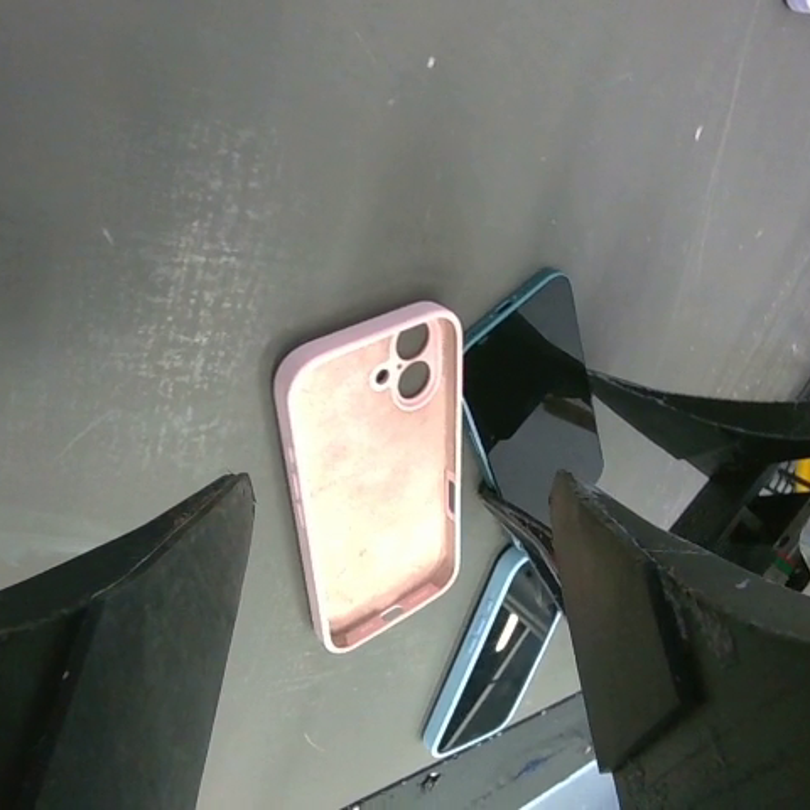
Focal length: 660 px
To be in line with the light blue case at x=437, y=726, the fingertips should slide 0.024 m right.
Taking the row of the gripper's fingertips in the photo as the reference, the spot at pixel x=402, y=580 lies below it.
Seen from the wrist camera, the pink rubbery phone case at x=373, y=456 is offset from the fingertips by 0.010 m left.
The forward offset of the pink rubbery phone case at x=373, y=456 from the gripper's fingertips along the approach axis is 0.072 m.
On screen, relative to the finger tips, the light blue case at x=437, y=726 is lower.
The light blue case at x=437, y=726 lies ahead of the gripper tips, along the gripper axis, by 0.025 m.
